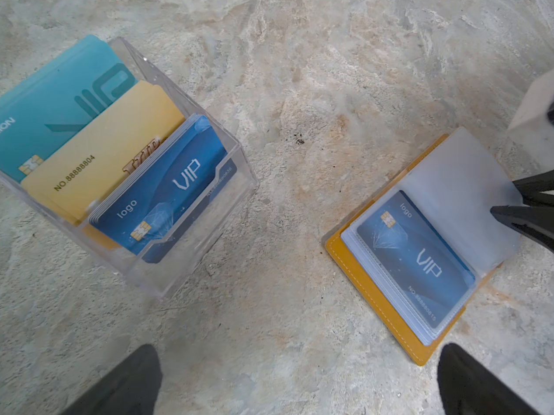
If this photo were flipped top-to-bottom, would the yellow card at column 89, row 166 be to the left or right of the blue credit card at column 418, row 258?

left

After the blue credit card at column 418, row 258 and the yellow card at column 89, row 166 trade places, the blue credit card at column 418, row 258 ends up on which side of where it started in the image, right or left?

left

